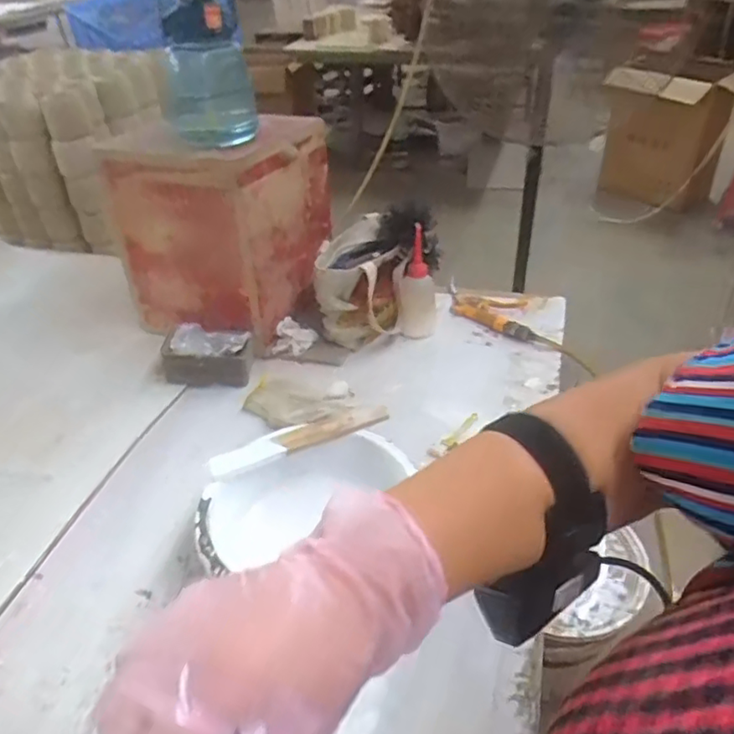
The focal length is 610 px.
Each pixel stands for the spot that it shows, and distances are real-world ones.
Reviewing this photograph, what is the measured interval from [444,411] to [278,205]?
386 millimetres

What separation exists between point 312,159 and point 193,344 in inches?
13.43

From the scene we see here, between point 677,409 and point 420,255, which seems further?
point 420,255

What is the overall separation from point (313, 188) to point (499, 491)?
0.783 m

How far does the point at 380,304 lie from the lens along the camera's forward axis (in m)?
0.970

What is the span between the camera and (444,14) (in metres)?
2.358

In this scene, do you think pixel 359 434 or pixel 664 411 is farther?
pixel 359 434

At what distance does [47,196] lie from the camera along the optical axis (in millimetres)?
2201

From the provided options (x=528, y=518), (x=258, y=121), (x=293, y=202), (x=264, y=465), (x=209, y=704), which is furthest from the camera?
(x=293, y=202)

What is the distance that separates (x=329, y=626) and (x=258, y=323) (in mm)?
740

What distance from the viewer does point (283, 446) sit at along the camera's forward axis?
66.1 cm

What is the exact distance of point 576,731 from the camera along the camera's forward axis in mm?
218

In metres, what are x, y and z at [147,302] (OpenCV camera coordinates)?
(-0.367, -0.107, 1.012)

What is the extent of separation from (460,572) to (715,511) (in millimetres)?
114

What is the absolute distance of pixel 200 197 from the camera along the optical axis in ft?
2.688

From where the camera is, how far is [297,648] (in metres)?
0.218

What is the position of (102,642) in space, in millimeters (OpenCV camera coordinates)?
(-265, 276, 608)

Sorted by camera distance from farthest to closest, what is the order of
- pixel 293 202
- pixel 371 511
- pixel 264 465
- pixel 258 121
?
1. pixel 293 202
2. pixel 258 121
3. pixel 264 465
4. pixel 371 511

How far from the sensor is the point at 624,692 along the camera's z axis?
214mm

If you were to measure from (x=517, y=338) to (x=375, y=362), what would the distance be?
23.2 cm

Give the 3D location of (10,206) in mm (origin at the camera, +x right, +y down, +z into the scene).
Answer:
(-1314, -591, 2236)

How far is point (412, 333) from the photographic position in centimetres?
99.2

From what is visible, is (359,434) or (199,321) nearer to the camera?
(359,434)
